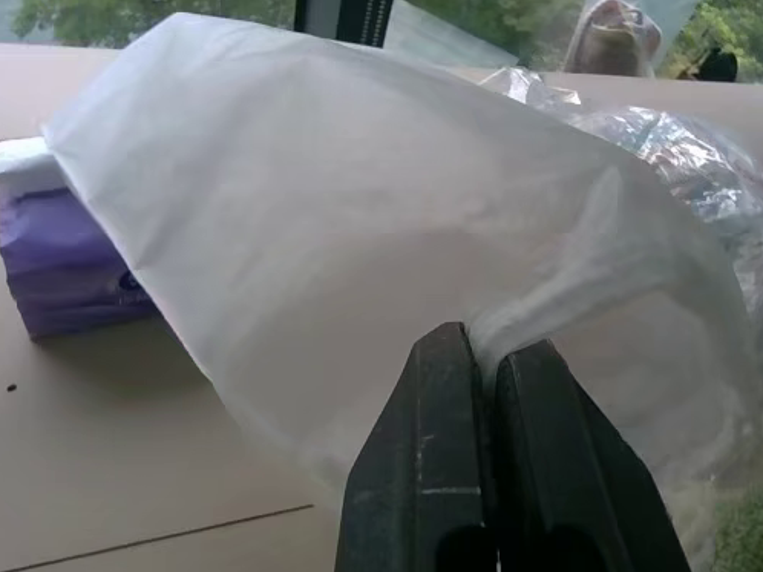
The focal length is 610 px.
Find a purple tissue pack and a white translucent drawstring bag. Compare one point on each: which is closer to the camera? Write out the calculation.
Purple tissue pack: at (63, 262), depth: about 24.9 cm
White translucent drawstring bag: at (376, 230), depth: about 12.2 cm
Compare the depths: 12.2 < 24.9
Closer to the camera: white translucent drawstring bag
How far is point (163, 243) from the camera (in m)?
0.139
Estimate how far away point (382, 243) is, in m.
0.121
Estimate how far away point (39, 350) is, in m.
0.272
